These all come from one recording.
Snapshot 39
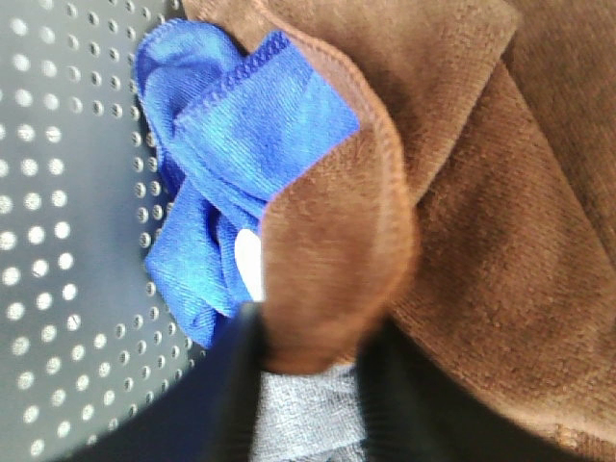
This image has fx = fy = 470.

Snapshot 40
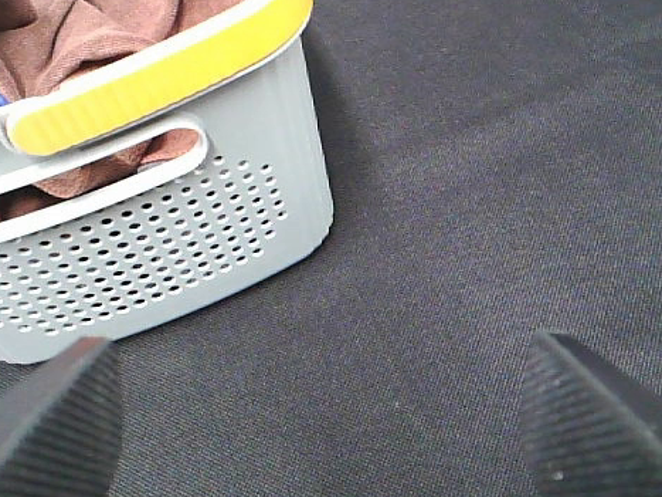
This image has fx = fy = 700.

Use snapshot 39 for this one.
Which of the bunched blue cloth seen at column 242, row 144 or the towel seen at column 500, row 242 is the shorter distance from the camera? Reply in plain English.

Should be the towel.

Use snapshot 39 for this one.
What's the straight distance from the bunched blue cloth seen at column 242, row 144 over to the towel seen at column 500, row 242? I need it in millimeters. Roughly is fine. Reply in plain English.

My estimate is 89 millimeters.

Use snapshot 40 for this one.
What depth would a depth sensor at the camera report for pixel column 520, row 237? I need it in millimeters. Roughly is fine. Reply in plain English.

The camera is 424 millimeters from pixel column 520, row 237.

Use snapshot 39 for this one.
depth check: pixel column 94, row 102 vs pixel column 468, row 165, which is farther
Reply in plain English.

pixel column 94, row 102

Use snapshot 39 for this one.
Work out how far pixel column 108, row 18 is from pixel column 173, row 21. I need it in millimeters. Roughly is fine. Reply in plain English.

Just about 25 millimeters.

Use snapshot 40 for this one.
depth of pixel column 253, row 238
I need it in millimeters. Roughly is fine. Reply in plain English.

Close to 396 millimeters.

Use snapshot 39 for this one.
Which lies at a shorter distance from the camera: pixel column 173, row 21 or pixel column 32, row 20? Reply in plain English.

Pixel column 32, row 20 is in front.

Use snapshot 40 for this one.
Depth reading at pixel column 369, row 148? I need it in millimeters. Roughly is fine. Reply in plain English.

Maybe 488 millimeters.

